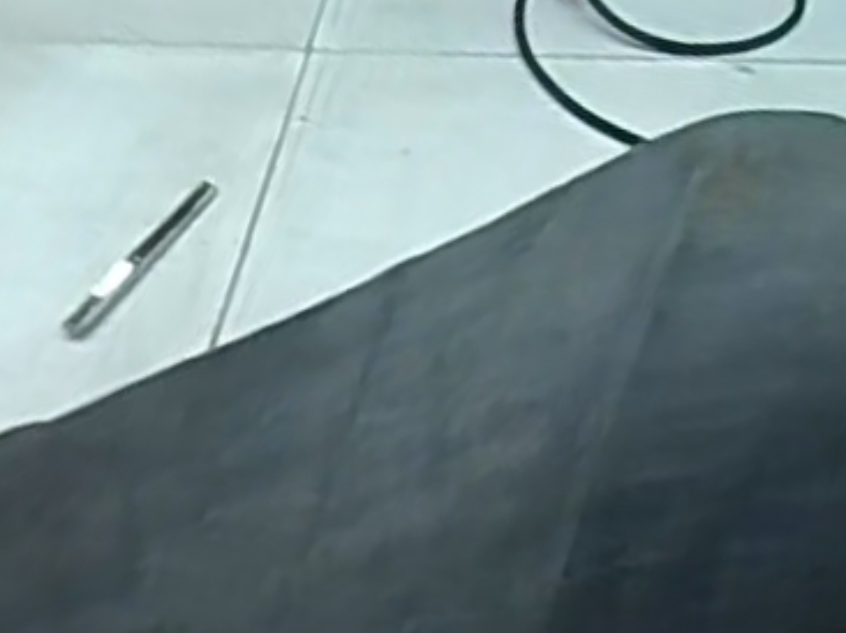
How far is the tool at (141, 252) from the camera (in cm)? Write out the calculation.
Edges: (211, 182), (65, 338)
Actual size across the line of sight ≈ 10.8 cm
Size in pixels = √((211 − 65)² + (338 − 182)²) = 214 px
Focal length ≈ 1460 px
Depth = focal length × actual size / size in pixels = 1460 × 10.8 / 214 = 73.7 cm
